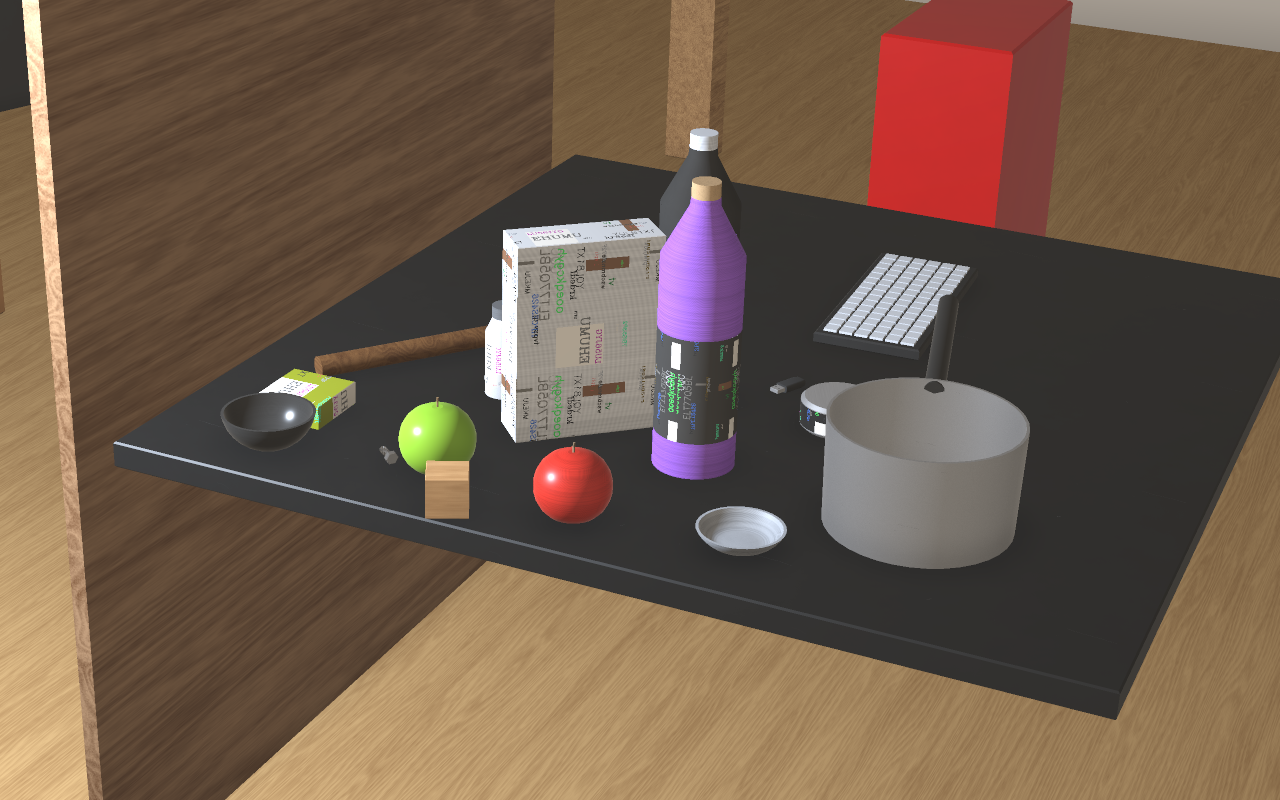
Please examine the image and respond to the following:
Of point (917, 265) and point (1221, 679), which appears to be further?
point (1221, 679)

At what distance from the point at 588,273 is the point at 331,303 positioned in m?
0.581

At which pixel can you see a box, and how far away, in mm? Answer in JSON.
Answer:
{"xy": [579, 328], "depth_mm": 2300}

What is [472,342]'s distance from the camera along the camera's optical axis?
254.0 centimetres

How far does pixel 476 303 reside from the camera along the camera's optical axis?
8.820ft

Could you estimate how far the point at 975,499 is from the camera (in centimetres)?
208.5

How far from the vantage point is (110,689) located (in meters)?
2.467

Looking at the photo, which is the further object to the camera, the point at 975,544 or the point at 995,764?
the point at 995,764

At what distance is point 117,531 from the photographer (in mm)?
2417

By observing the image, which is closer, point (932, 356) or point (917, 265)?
point (932, 356)

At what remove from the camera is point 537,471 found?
7.058ft

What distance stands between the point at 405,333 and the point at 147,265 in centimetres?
34.8

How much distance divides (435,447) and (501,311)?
24.2cm

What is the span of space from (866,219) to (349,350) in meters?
0.830

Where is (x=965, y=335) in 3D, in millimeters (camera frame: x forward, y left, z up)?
(2649, -395, 78)

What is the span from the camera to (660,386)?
88.49 inches

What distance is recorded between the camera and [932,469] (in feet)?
6.765

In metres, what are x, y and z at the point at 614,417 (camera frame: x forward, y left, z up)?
(2.358, 0.028, -0.019)
